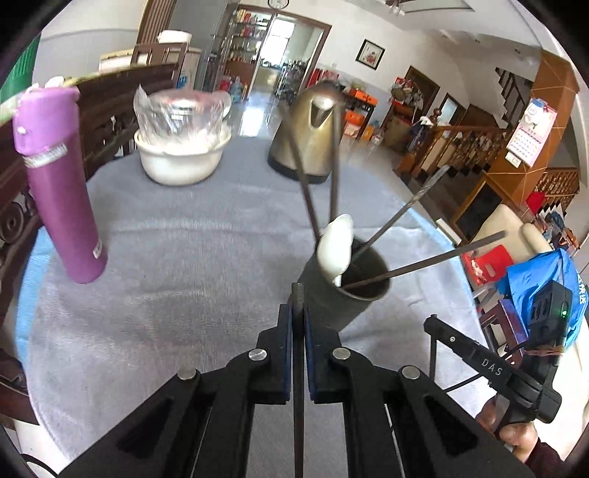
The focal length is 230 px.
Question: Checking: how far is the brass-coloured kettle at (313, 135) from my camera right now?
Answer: The z-distance from the camera to the brass-coloured kettle at (313, 135) is 40.0 cm.

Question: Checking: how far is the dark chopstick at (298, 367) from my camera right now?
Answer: The z-distance from the camera to the dark chopstick at (298, 367) is 11.3 cm.

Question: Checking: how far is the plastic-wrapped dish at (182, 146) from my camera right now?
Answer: The z-distance from the camera to the plastic-wrapped dish at (182, 146) is 27.6 cm.

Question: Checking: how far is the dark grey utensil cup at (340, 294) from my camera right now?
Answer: The z-distance from the camera to the dark grey utensil cup at (340, 294) is 17.2 cm.

